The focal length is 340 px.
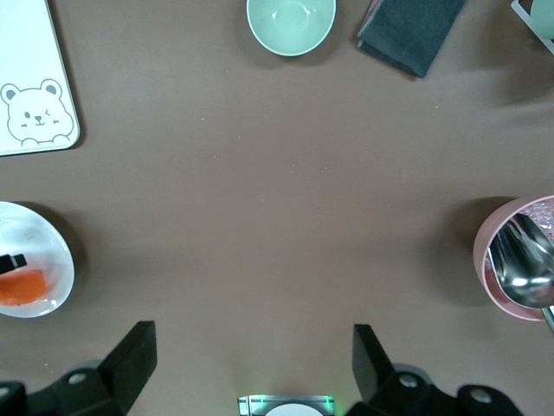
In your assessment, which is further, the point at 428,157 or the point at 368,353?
the point at 428,157

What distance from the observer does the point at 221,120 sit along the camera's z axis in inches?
21.38

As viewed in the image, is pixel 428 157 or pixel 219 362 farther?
pixel 219 362

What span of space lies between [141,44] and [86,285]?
448mm

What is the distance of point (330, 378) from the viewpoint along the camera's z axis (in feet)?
2.176

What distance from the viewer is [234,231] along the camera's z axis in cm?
59.2

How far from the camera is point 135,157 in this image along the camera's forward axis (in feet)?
1.858

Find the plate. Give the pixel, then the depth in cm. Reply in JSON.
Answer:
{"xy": [44, 252], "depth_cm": 61.6}

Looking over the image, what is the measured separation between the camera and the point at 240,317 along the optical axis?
63.7 centimetres

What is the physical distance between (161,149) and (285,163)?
209 millimetres

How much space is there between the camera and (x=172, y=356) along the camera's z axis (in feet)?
2.198

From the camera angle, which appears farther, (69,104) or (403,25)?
(69,104)

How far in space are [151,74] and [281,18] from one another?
0.723 ft

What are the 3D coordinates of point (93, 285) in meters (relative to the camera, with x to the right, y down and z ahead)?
(-0.355, 0.146, 0.637)

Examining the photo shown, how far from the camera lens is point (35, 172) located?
22.95 inches

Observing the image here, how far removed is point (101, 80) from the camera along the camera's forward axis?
0.536 meters

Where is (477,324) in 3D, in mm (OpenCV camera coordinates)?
(368, 214, 616)

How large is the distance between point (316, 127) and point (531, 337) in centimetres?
55.7
